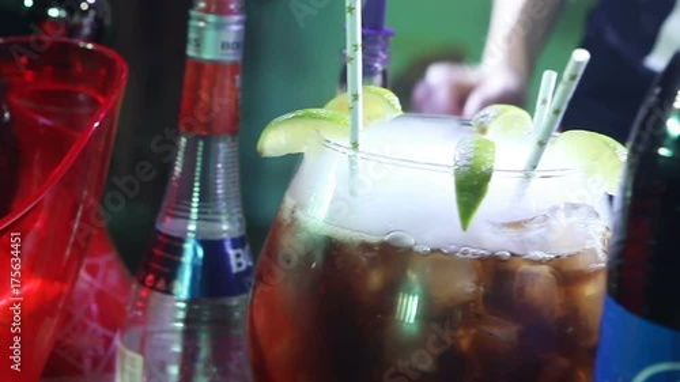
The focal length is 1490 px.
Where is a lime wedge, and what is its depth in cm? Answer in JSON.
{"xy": [472, 174], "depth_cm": 75.0}
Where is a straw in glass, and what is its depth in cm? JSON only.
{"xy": [558, 105], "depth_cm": 76.7}
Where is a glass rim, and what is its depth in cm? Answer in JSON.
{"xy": [431, 165], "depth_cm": 77.1}
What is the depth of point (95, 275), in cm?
103.7
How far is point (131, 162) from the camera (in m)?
1.10
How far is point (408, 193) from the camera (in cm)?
77.5
